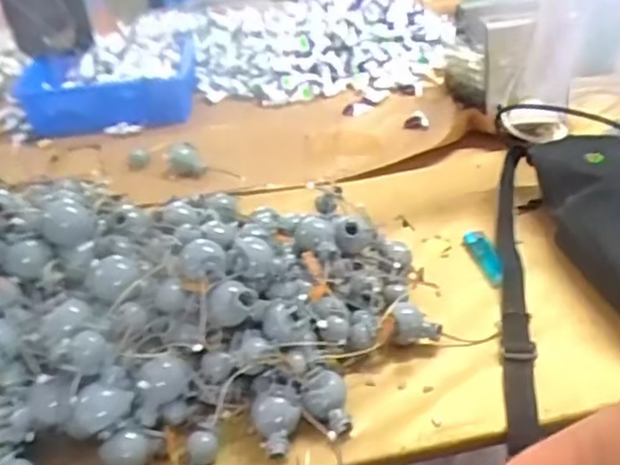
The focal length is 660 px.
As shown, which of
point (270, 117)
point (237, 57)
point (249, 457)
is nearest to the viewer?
point (249, 457)

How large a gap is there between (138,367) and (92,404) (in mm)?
40

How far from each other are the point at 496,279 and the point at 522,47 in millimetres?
346

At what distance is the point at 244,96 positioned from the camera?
3.469 feet

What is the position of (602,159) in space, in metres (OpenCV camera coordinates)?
(0.316, -0.079, 0.690)

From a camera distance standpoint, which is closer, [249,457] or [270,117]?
[249,457]

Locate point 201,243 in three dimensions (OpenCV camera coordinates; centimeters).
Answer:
(-8.5, 0.9, 53.4)

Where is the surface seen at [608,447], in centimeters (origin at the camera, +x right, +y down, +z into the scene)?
(15.6, 11.3, 33.6)

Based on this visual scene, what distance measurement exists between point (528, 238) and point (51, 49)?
0.788 meters

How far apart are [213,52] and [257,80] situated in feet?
0.319

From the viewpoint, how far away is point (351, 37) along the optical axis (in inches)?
42.49

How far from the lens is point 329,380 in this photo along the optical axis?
1.699 feet

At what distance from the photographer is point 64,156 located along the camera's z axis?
0.926 meters

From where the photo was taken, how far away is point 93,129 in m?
1.014

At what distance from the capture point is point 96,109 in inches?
39.20

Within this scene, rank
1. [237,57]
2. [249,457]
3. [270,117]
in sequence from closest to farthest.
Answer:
[249,457]
[270,117]
[237,57]

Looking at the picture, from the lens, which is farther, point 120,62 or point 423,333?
point 120,62

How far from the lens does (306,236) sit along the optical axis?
1.978 ft

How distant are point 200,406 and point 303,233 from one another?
0.172 m

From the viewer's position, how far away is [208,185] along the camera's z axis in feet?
2.801

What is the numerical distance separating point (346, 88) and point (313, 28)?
0.121 m

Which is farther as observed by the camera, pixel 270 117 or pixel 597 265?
pixel 270 117

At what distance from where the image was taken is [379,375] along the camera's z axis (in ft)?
1.830
